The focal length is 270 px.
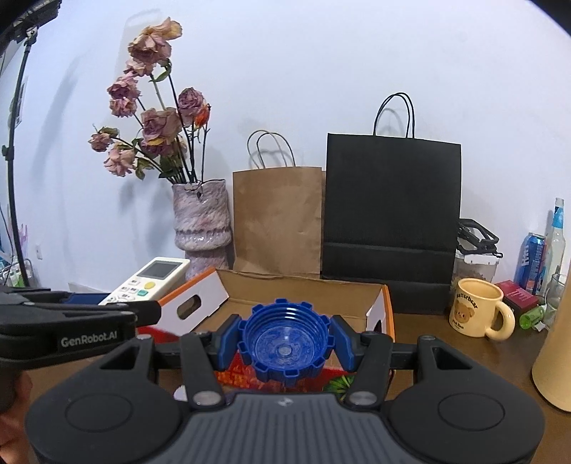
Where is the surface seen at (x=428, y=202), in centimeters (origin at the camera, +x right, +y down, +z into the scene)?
(24.7, -9.7, 41.1)

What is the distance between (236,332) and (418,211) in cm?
41.0

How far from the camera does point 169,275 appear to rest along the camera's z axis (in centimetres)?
21.6

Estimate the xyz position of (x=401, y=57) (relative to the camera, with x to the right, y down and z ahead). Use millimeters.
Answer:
(253, -443, 421)

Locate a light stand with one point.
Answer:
(10, 153)

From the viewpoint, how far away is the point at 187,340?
91mm

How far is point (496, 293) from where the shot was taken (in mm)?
373

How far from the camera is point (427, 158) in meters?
0.393

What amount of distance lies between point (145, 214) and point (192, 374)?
0.782m

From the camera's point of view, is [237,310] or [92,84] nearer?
[237,310]

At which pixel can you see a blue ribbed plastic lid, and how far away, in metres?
[286, 343], 0.131 metres

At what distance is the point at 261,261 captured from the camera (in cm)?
57.8

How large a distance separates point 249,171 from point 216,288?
0.852 ft

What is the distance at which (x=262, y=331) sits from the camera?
0.440ft

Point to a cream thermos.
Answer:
[555,357]

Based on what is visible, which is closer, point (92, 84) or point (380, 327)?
point (380, 327)

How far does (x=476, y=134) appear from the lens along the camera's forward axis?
1.407 feet

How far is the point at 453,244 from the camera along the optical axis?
0.412 metres

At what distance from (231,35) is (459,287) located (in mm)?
773

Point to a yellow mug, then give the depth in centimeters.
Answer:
(478, 312), 35.2 centimeters

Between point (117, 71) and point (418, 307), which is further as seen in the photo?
point (117, 71)
